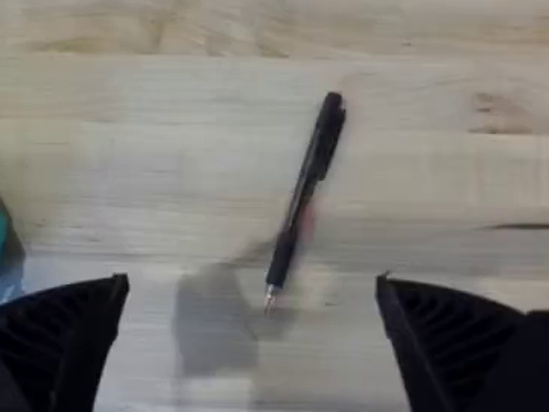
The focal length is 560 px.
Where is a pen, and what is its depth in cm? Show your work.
Position in the image: (301, 195)
Edge pixels: (268, 306), (339, 94)
Apparent size = √((339 - 268)² + (306 - 94)²) = 224 px
Real size ≈ 14.2 cm
Distance from the camera = focal length · real size / apparent size = 560 · 14.2 / 224 = 35.5 cm
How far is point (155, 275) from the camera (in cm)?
36.0
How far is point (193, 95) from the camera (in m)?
0.37
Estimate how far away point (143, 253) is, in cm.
36.1
